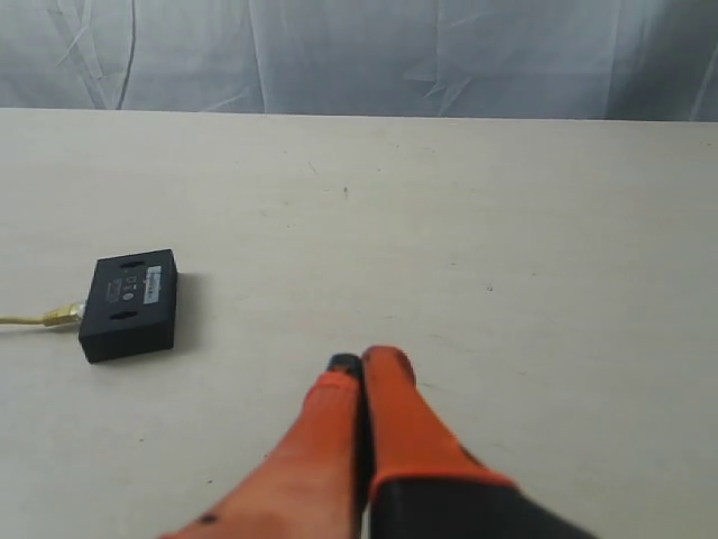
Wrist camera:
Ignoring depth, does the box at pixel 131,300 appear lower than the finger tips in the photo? No.
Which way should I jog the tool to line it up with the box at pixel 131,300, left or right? Should be left.
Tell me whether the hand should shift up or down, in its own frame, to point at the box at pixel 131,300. To aim directly at the box at pixel 131,300, the end effector must shift, in its own frame, down.
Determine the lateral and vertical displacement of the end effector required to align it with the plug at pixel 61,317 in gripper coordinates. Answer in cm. Move the gripper 20 cm left and 11 cm down.
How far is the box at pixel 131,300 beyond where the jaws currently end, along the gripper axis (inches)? Approx. 9 in.
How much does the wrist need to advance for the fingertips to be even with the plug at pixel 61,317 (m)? That'd be 0.24 m.
